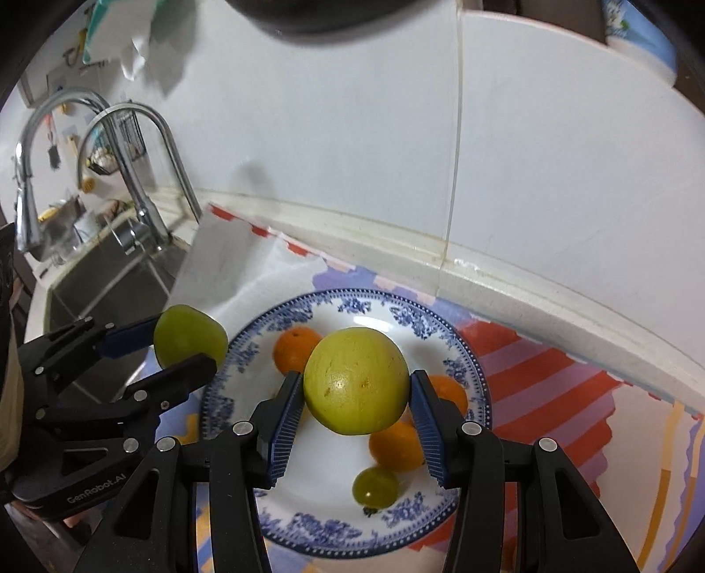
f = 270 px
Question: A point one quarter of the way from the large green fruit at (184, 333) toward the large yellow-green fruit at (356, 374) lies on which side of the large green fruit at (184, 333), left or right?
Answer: Right.

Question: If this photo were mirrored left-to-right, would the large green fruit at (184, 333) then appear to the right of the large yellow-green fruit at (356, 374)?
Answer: Yes.

